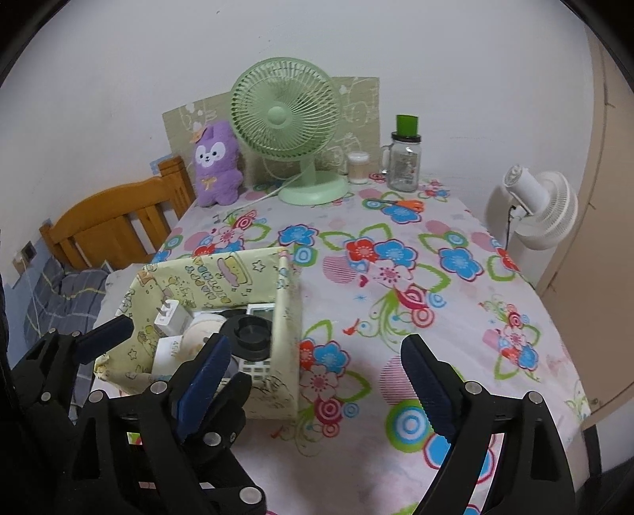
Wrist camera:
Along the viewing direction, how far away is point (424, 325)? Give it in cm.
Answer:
About 27.3 centimeters.
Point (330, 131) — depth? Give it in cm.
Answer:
About 39.6 centimeters.
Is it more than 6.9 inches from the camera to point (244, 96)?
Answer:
Yes.
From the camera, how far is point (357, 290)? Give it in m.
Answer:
About 0.325 meters.
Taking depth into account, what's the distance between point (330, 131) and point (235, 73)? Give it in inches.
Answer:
About 13.2 inches.
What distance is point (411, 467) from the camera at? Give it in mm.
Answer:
About 157 millimeters.
